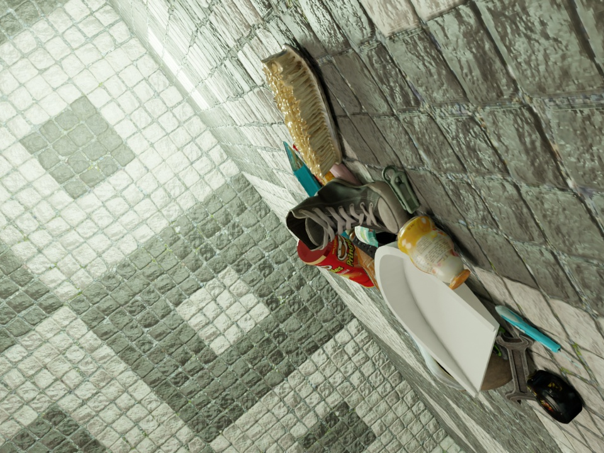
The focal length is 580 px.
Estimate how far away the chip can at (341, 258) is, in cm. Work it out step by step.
Edge pixels: (297, 241), (374, 271)
Actual size parallel to the image plane ≈ 17.5 cm
Size in pixels = √((374 - 297)² + (271 - 241)²) = 83 px
Depth = focal length × actual size / size in pixels = 580 × 17.5 / 83 = 122.3 cm
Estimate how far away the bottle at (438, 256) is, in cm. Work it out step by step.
Edge pixels: (404, 223), (464, 282)
Actual size parallel to the image plane ≈ 11.5 cm
Size in pixels = √((464 - 404)² + (282 - 223)²) = 84 px
Depth = focal length × actual size / size in pixels = 580 × 11.5 / 84 = 79.4 cm
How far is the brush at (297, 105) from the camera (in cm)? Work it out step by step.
Edge pixels: (270, 55), (325, 181)
Actual size parallel to the image plane ≈ 21.0 cm
Size in pixels = √((325 - 270)² + (181 - 55)²) = 137 px
Depth = focal length × actual size / size in pixels = 580 × 21.0 / 137 = 88.9 cm
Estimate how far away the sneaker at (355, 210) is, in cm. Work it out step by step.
Edge pixels: (286, 225), (401, 203)
Actual size parallel to the image plane ≈ 18.7 cm
Size in pixels = √((401 - 286)² + (225 - 203)²) = 117 px
Depth = focal length × actual size / size in pixels = 580 × 18.7 / 117 = 92.7 cm
